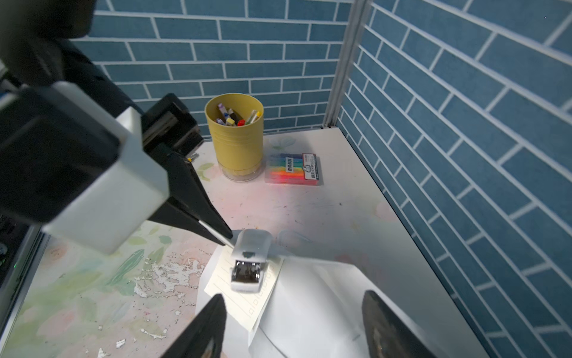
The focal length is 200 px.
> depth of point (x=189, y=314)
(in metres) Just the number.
0.331
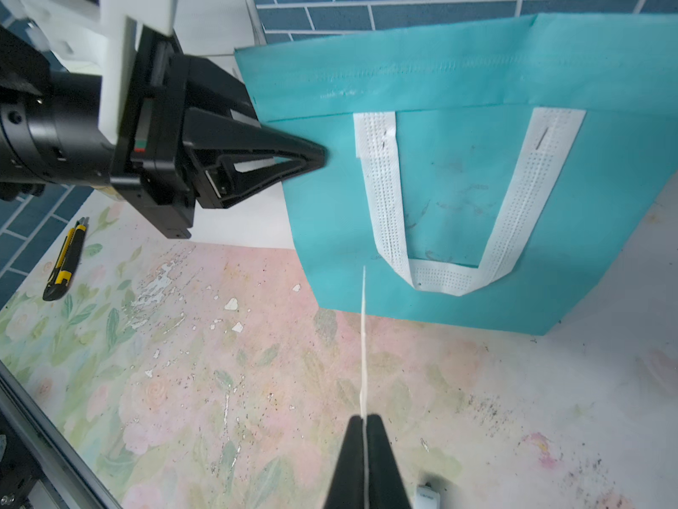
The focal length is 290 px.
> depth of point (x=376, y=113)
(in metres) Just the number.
0.166
